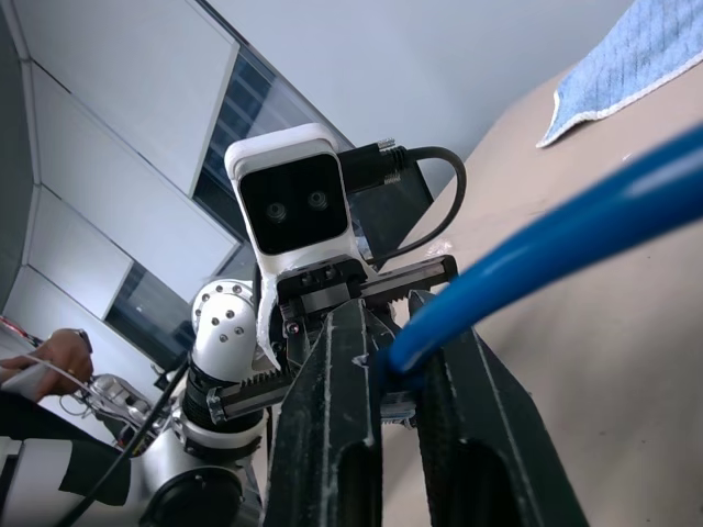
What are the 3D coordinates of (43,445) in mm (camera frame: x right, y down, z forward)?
(-208, 124, 294)

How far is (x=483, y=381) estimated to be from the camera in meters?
0.063

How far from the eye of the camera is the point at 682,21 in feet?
1.360

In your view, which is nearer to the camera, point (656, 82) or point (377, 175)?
point (377, 175)

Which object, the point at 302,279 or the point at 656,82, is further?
the point at 656,82

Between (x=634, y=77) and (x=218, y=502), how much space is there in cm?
54.5

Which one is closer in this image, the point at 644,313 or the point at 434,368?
the point at 434,368

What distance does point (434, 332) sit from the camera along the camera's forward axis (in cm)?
6.0

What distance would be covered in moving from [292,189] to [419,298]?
0.107 meters

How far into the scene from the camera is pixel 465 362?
67mm

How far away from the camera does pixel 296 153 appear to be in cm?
17.1

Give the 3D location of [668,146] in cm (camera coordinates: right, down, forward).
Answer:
(2.8, -1.0, 3.7)

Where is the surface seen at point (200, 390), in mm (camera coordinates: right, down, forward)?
(-101, 87, 297)

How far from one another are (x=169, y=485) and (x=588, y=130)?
51.0cm

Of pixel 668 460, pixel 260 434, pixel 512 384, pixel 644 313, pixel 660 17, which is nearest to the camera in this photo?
pixel 512 384

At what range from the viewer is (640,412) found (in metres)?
0.190

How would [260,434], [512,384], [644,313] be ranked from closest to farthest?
[512,384], [644,313], [260,434]

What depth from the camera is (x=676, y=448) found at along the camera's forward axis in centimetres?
16.8

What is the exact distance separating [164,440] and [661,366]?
322 mm

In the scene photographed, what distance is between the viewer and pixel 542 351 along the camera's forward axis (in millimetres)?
266

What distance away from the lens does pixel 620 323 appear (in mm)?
234

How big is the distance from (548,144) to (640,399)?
1.262 ft

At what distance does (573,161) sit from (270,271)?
14.63 inches
